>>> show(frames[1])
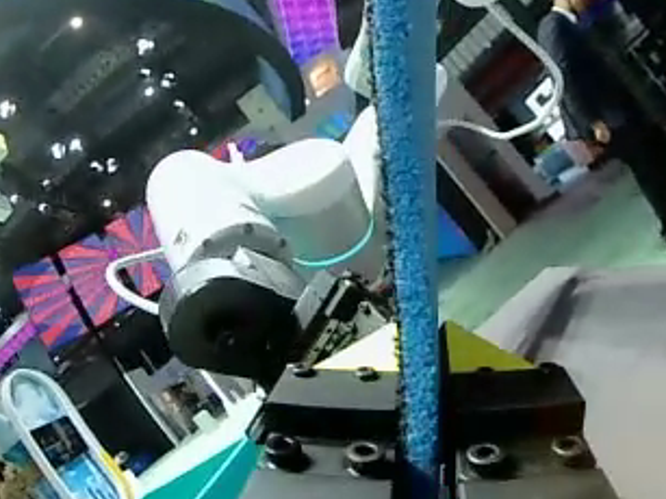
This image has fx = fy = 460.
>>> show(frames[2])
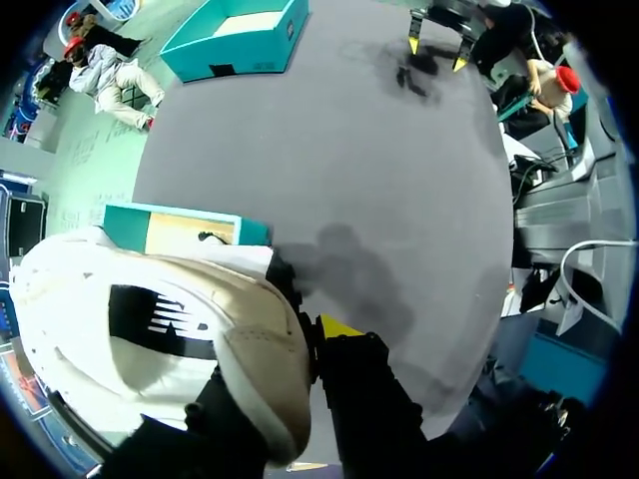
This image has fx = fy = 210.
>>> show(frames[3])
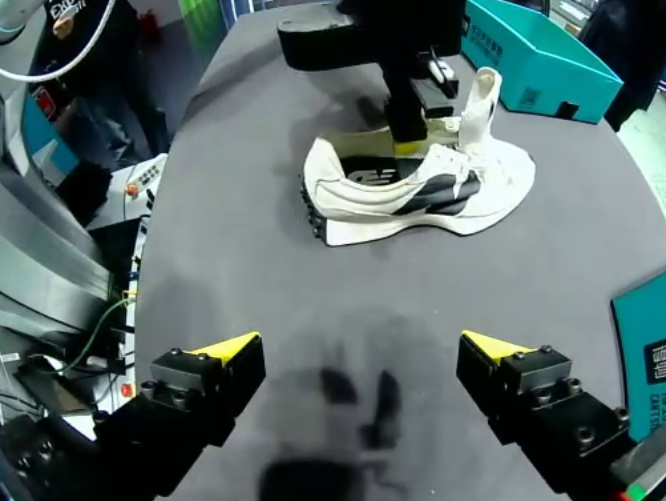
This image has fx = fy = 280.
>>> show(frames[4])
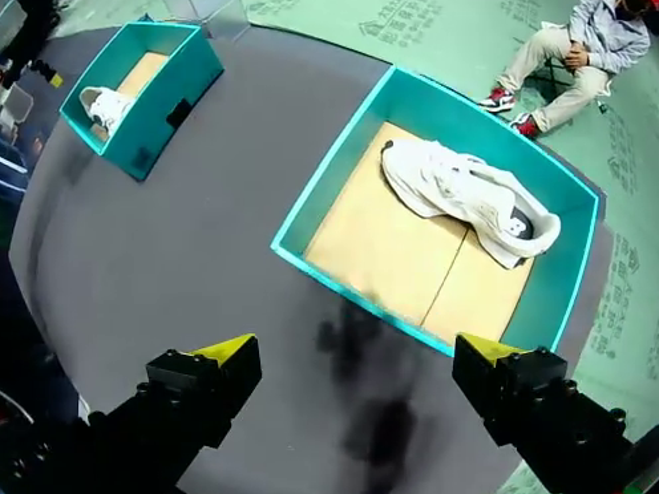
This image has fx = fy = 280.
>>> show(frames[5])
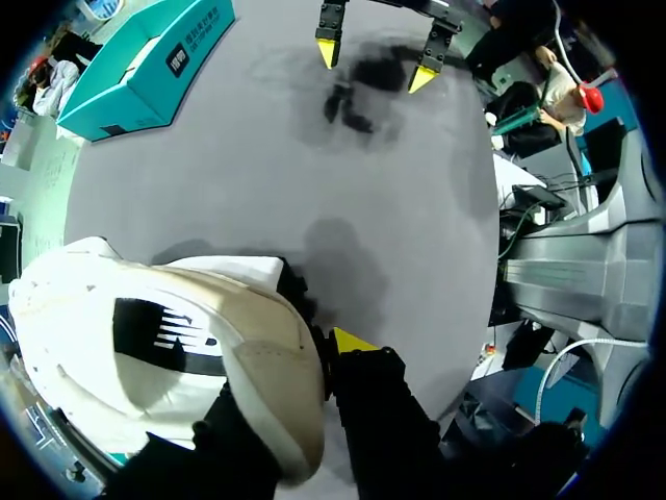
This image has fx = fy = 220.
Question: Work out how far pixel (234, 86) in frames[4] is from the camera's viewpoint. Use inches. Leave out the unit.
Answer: 19.7

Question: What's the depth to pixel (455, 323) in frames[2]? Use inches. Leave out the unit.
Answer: 14.3

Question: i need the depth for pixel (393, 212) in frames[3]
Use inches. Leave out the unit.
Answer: 10.2

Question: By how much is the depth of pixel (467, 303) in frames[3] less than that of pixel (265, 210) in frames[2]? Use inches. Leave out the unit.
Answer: 4.2

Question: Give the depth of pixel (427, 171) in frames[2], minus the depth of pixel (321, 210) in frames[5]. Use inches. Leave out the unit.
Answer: 2.9

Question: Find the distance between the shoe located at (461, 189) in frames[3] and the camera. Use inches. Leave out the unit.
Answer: 10.1

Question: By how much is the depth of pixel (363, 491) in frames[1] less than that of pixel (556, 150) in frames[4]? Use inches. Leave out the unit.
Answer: 44.8

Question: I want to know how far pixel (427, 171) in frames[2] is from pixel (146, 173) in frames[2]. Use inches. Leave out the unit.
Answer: 25.4

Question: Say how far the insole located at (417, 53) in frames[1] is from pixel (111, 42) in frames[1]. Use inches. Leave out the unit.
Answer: 225.2

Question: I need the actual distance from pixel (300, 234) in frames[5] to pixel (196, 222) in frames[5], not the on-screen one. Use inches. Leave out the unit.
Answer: 6.2

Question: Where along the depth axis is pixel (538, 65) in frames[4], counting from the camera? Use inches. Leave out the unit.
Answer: 37.6

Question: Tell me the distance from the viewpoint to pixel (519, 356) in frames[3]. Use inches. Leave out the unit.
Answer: 2.7

